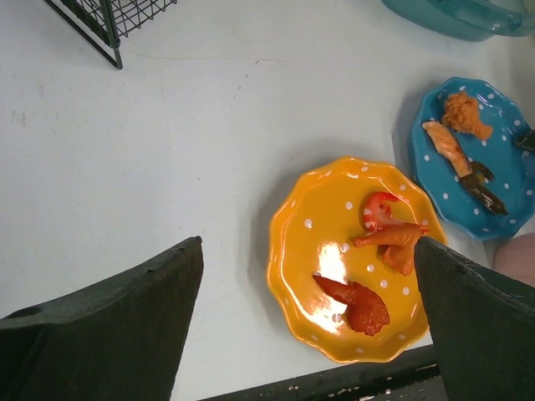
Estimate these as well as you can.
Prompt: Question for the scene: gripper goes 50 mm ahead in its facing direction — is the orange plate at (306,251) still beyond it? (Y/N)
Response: Y.

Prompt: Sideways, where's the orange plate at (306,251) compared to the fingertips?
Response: Left by 3 mm.

